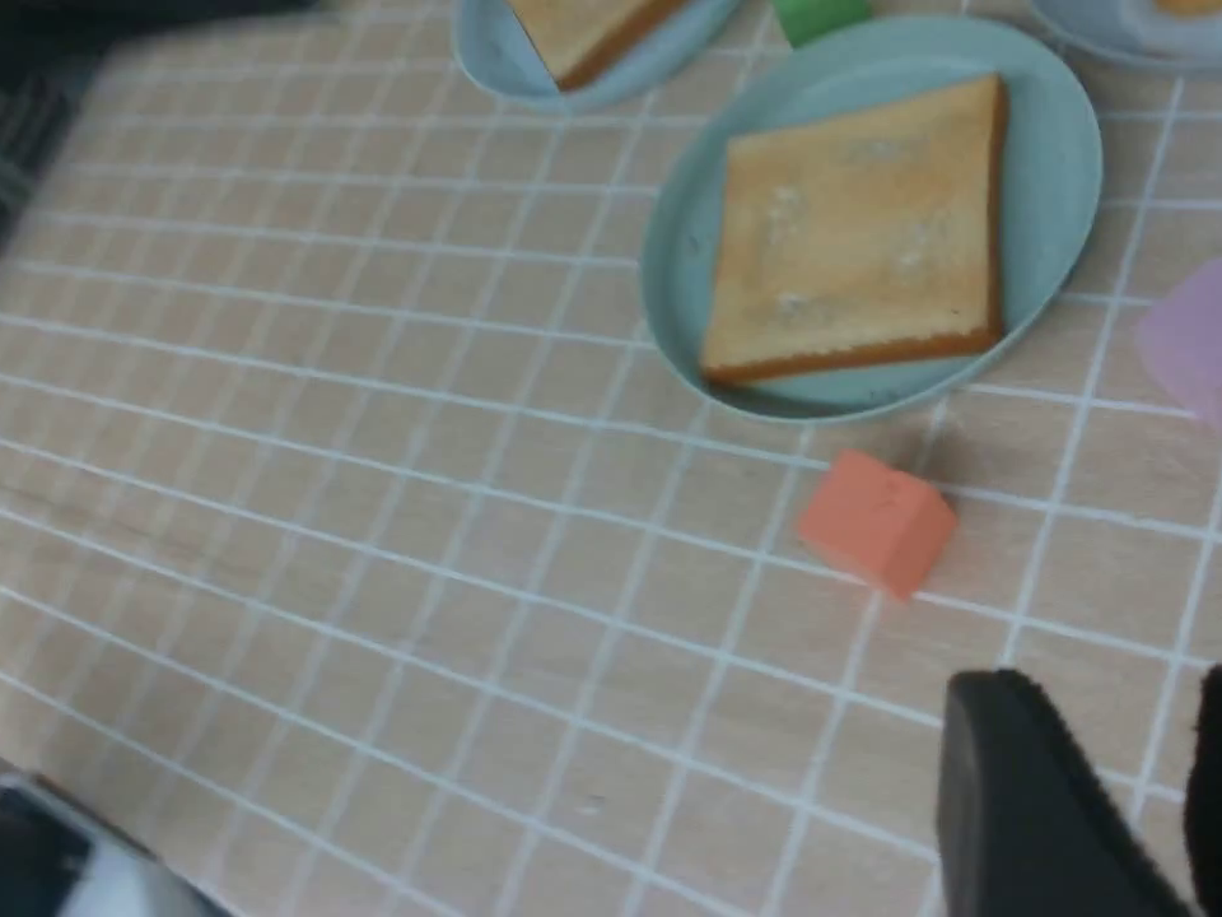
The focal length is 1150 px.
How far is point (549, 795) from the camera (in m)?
0.435
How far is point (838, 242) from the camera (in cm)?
45.2
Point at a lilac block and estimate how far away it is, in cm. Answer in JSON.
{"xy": [1221, 336], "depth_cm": 35.2}
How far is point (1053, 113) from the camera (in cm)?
43.9
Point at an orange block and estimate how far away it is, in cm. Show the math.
Position in the image: (878, 521)
Opposite edges: (816, 488), (938, 556)
Size in pixels = sqrt((938 - 816)^2 + (556 - 488)^2) = 140 px
Physical size ≈ 4.7 cm
Depth = focal length * physical size / size in pixels = 1150 * 4.7 / 140 = 38.6 cm
